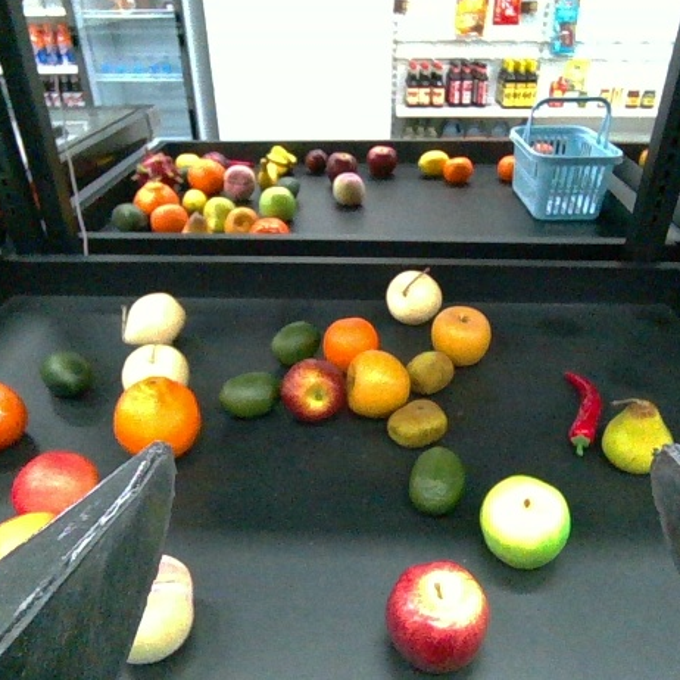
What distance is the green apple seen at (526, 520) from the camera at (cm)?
roughly 53.2 centimetres
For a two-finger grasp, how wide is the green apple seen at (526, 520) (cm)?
roughly 8.0 centimetres
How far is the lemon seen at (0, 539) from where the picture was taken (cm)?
roughly 48.4 centimetres
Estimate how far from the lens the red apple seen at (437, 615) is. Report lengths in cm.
roughly 44.6 centimetres
